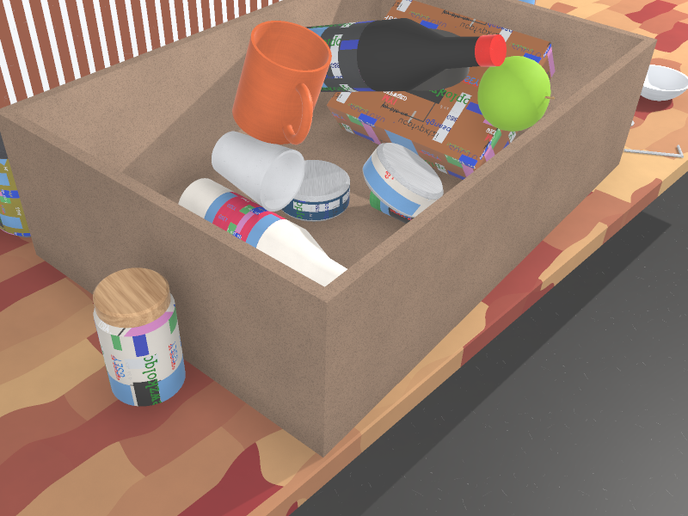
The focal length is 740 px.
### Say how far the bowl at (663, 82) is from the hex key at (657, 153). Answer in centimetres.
21.7 centimetres

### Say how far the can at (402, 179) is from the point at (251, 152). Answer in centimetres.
15.4 centimetres

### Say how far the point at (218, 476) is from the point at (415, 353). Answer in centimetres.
20.3 centimetres

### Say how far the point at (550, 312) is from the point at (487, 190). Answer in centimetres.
110.5 centimetres

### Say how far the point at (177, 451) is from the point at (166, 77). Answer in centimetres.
41.8 centimetres

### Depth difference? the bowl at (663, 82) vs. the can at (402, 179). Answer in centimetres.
40.8 centimetres

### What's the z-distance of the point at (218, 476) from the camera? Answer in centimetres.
58.8 centimetres

